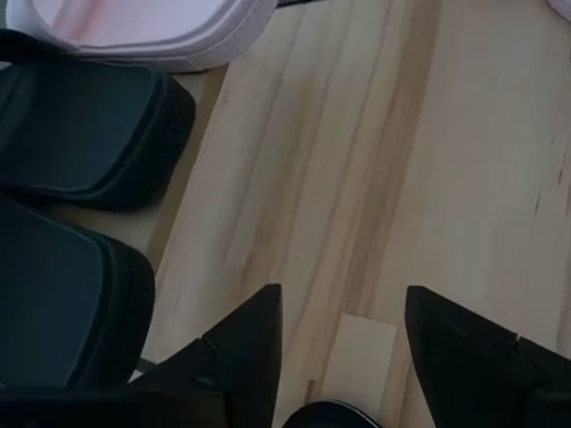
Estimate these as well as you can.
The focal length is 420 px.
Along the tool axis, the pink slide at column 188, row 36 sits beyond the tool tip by 141 millimeters.
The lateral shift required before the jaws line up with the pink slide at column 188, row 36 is 72 millimeters left.
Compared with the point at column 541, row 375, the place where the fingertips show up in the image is higher.
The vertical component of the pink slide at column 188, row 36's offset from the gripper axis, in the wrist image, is 79 millimeters up.
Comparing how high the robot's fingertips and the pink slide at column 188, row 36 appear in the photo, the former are lower.
